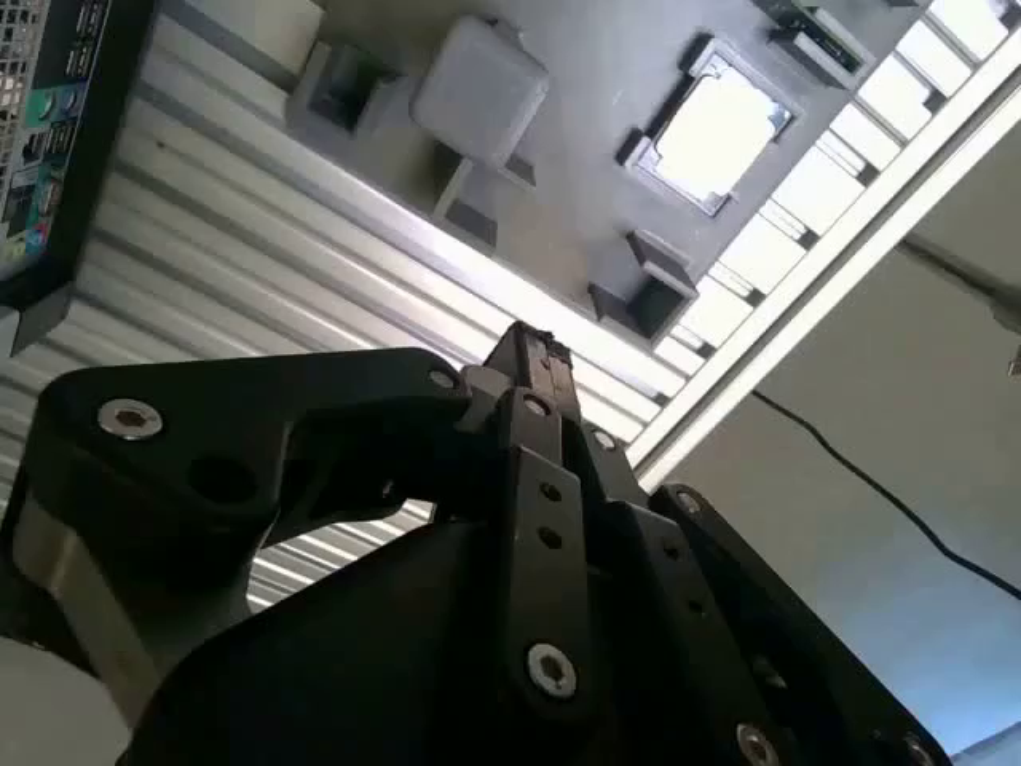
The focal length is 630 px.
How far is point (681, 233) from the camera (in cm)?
31.8
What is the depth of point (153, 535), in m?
0.065
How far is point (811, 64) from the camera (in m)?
0.266
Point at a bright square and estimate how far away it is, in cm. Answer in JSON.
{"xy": [718, 134], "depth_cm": 28.1}
